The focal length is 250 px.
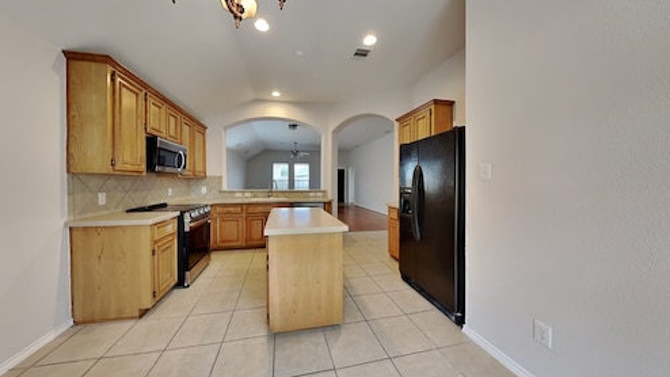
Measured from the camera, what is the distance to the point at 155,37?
215 centimetres

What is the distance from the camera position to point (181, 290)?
277 centimetres

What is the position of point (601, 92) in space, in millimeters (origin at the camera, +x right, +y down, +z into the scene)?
(1234, -459, 1222)

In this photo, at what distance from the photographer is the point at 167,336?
79.3 inches

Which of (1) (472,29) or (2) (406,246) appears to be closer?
(1) (472,29)

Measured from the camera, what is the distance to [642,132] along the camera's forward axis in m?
1.11

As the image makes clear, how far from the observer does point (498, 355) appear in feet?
6.21

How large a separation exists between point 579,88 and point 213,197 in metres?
4.79

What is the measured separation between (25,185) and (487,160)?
128 inches

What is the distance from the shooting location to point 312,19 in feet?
7.64

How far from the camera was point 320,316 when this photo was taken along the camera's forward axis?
2.15 m

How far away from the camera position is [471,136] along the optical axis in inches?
79.4

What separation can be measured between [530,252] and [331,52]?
2709 millimetres

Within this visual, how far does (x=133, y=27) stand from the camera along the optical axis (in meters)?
1.94

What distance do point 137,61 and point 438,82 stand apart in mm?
3647

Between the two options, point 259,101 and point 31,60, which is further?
point 259,101

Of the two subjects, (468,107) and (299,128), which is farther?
(299,128)

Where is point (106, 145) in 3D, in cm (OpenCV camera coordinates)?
(-199, -38, 207)

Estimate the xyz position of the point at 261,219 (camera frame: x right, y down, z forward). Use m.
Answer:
(-1.29, 0.48, 4.34)

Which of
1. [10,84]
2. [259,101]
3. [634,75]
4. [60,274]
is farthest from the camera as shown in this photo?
[259,101]

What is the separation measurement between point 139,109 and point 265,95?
223cm

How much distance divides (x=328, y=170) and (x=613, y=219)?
4.10 meters

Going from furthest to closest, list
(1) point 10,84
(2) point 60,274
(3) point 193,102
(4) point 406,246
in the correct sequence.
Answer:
(3) point 193,102
(4) point 406,246
(2) point 60,274
(1) point 10,84
